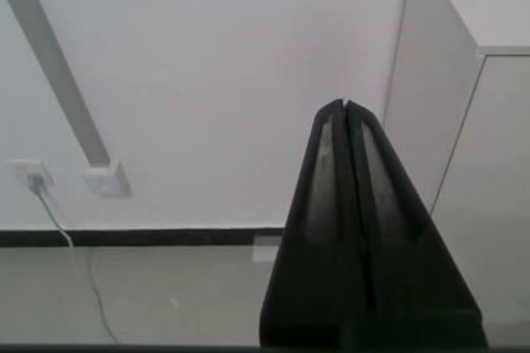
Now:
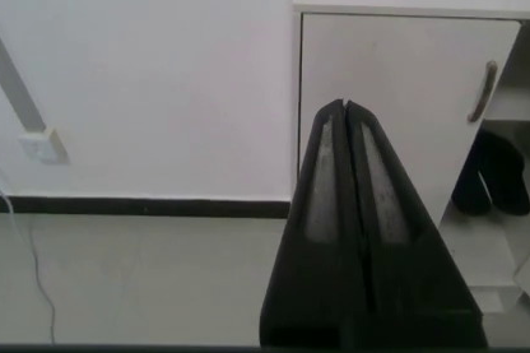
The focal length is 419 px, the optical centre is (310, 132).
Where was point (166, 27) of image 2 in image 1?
[254, 54]
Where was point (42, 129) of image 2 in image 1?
[107, 163]
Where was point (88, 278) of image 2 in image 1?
[157, 317]
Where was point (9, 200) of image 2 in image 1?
[68, 235]
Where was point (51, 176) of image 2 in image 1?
[113, 209]
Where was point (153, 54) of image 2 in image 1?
[237, 82]
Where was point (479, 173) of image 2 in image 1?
out of view
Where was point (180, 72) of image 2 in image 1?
[263, 100]
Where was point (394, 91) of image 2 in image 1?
out of view
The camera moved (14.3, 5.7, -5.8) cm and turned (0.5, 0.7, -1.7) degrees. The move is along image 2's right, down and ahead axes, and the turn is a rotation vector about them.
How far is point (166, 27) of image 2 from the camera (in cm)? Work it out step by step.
Match in image 1: (254, 54)
Lens distortion: small
Without the rotation = (254, 54) rotated by (-0.5, -0.7, 1.7) degrees = (251, 56)
Shift in x = 251 - 166 = 85 px
Pixels from centre = 251 - 310 = -59 px
Depth = (focal length * move right - pixels from centre * move ahead) / shift = (419 * 14.3 - (-59) * (-5.8)) / 85 = (5991.7 - 342.2) / 85 = 5649.5 / 85 = 66.5 cm
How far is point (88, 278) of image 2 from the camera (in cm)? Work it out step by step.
Match in image 1: (157, 317)
Lens distortion: small
Without the rotation = (157, 317) rotated by (-0.5, -0.7, 1.7) degrees = (145, 318)
Shift in x = 145 - 88 = 57 px
Pixels from centre = 145 - 310 = -165 px
Depth = (focal length * move right - pixels from centre * move ahead) / shift = (419 * 14.3 - (-165) * (-5.8)) / 57 = (5991.7 - 957) / 57 = 5034.7 / 57 = 88.3 cm
